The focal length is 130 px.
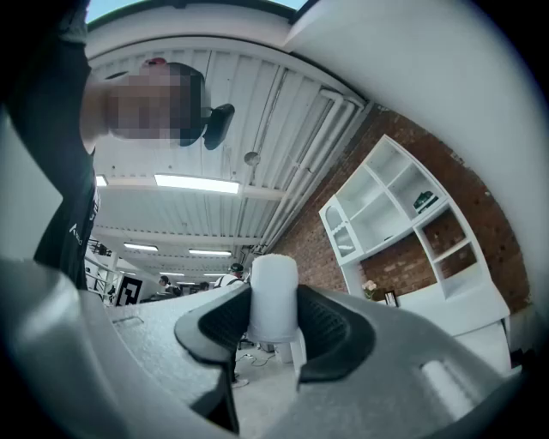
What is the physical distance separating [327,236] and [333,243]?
0.570 meters

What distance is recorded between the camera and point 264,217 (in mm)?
3295

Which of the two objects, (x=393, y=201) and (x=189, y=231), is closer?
(x=393, y=201)

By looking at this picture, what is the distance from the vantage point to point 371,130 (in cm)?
112.1

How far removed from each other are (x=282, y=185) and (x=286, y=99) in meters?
1.480

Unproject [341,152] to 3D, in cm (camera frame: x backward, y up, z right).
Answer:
(-159.3, 94.4, 91.9)

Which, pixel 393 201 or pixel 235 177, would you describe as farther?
pixel 235 177

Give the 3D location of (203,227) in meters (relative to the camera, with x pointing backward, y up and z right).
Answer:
(-3.230, -0.223, -1.951)

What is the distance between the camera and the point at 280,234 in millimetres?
3391

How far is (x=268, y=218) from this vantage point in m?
3.339

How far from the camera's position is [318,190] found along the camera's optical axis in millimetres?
2081

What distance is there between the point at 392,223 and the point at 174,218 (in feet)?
12.875

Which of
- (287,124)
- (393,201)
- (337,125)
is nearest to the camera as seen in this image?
(393,201)

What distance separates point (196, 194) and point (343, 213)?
2.514 meters

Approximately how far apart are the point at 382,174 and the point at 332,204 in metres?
0.588

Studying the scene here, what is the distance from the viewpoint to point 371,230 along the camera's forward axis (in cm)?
111.9

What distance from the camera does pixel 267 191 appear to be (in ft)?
7.905

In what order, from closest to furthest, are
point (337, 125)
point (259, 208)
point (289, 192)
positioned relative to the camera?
point (337, 125) < point (289, 192) < point (259, 208)

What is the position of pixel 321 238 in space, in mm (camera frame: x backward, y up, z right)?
(-1938, -301, 696)

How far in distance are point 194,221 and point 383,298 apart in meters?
3.760

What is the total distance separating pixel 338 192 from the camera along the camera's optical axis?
126.6 cm

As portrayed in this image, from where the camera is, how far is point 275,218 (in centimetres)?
258.8

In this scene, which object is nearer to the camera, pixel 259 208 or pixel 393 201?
pixel 393 201
